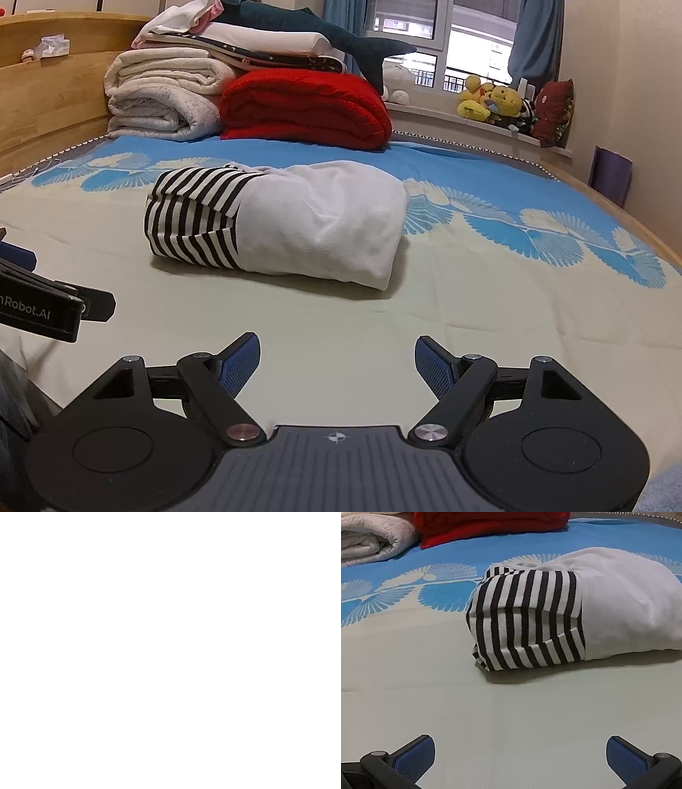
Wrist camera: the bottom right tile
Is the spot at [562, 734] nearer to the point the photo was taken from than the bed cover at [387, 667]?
yes
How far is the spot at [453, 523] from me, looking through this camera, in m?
Roughly 0.922 meters.
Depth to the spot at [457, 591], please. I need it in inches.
The camera is 22.2 inches from the spot at [457, 591].
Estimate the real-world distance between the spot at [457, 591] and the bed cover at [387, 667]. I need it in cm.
About 25.6 centimeters apart.
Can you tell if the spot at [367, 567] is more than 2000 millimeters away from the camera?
no
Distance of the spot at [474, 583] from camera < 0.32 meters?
no
